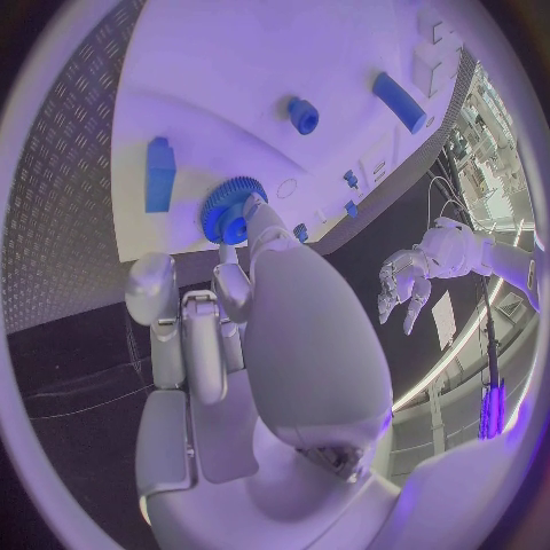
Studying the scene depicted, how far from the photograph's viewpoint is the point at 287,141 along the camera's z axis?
0.086m

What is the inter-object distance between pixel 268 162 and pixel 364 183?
22.6 cm

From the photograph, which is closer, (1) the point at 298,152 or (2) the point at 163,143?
(2) the point at 163,143

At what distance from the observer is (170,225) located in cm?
10.5

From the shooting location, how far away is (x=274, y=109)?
0.206 ft

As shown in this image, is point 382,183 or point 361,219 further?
point 361,219

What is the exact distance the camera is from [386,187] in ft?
1.032

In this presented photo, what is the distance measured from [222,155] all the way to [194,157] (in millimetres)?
19

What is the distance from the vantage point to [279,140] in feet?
0.272

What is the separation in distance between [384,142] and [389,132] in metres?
0.014

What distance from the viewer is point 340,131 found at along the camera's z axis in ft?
0.311

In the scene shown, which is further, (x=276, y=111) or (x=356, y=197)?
(x=356, y=197)

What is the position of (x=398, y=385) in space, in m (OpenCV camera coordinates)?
(0.936, 0.654, 0.793)

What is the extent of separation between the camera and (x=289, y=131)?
0.260ft

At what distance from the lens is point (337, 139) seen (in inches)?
4.01

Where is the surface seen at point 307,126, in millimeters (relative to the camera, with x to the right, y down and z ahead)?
(19, -61, 64)

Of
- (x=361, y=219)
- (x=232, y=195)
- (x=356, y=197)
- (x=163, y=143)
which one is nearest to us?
(x=163, y=143)

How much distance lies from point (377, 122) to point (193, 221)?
0.204 m

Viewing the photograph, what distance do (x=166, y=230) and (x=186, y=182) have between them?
41 mm

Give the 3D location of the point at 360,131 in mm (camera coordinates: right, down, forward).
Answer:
(80, -102, 101)

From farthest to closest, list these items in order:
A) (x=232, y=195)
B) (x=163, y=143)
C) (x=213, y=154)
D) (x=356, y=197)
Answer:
(x=356, y=197) → (x=232, y=195) → (x=213, y=154) → (x=163, y=143)

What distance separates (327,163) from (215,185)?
0.100m

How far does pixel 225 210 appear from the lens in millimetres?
111
